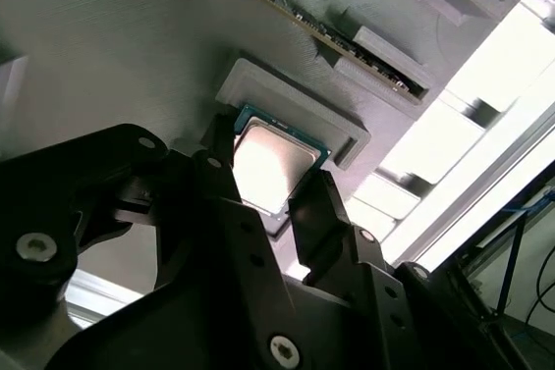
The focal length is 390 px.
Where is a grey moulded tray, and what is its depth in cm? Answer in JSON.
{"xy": [270, 91], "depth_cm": 13.8}
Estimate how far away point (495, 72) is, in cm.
15.1
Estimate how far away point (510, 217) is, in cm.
92.5
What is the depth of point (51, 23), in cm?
13.6
